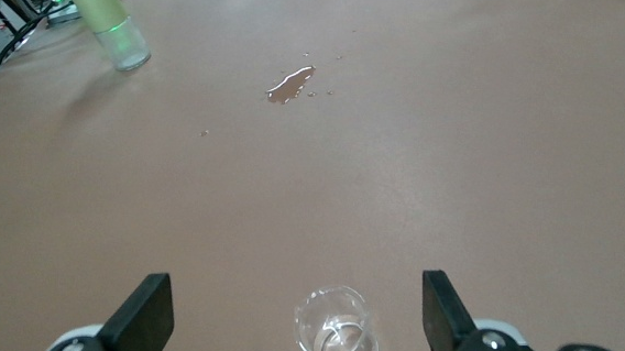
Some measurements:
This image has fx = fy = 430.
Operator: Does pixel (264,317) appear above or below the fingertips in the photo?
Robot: below
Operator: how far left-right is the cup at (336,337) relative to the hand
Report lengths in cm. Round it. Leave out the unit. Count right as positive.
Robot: 2
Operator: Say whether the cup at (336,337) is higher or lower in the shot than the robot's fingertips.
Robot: lower
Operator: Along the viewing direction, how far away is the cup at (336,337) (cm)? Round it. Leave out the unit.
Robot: 32
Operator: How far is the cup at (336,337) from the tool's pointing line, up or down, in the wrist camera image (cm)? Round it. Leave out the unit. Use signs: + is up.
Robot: -12
